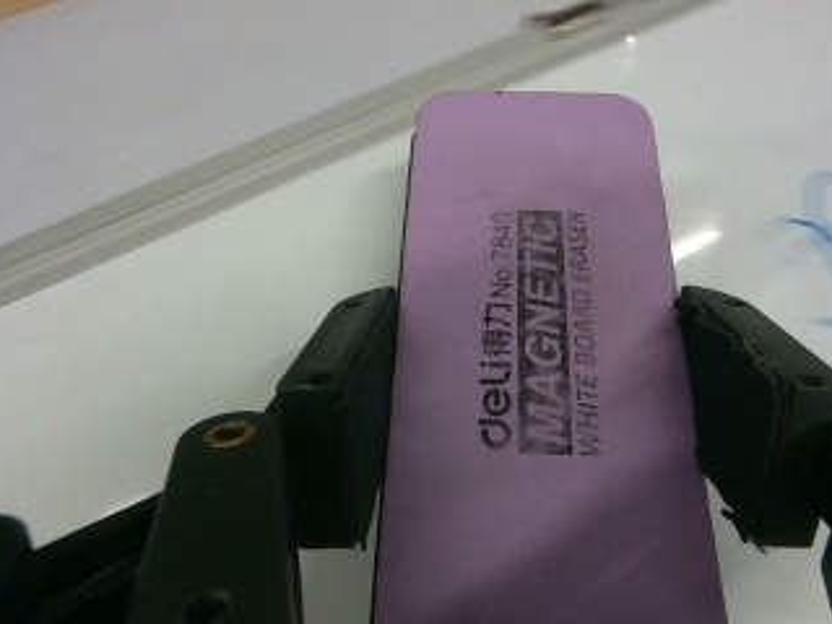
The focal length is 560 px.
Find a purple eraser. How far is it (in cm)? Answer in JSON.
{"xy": [547, 513], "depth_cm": 7.7}
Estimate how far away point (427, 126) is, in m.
0.105
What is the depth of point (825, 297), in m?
0.129
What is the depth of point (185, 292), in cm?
13.7
